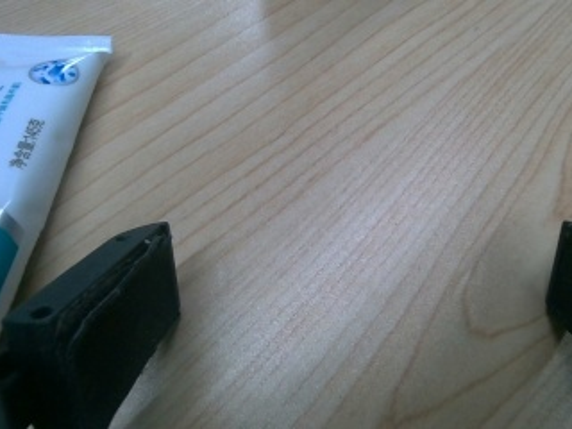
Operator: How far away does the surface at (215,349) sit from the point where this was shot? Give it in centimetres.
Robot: 9.5 centimetres
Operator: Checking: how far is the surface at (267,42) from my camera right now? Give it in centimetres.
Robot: 14.0 centimetres
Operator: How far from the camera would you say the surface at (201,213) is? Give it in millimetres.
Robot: 112 millimetres
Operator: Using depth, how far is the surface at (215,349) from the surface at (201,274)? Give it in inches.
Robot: 0.8 inches
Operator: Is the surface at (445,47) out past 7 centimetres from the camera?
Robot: Yes
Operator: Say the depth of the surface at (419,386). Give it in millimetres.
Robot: 87 millimetres
